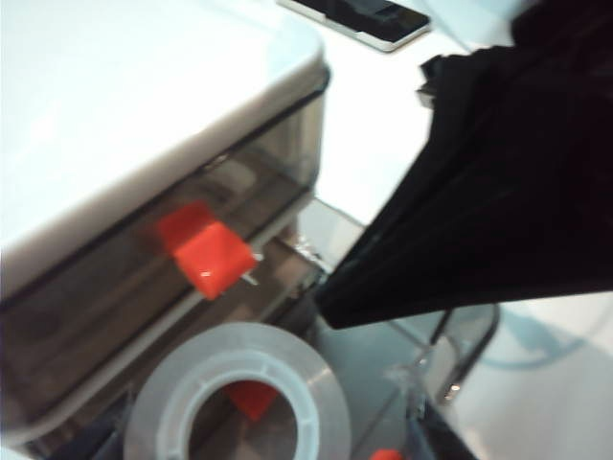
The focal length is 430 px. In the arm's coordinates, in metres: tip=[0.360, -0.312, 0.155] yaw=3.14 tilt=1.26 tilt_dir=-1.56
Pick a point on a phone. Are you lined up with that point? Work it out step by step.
Phone: pixel (381, 24)
Going straight down, the gripper lands at: (272, 407)
Offset right in the picture: about 0.068 m
Offset up in the picture: about 0.421 m
Picture right, in the arm's axes = (cos(yaw), sin(yaw)) = (cos(3.14), sin(3.14)) = (-1.000, 0.002)
Picture up, in the arm's axes = (-sin(yaw), cos(yaw)) = (-0.002, -1.000)
Move = offset right * picture right + offset up * picture up = 0.068 * (-1.000, 0.002) + 0.421 * (-0.002, -1.000) = (-0.069, -0.421) m
Target = tip + move = (0.360, -0.312) + (-0.069, -0.421) = (0.291, -0.733) m
Length of the move = sqrt((-0.069)^2 + (-0.421)^2) = 0.427 m
Lined up (within 0.02 m)? 0.427 >= 0.02, so no
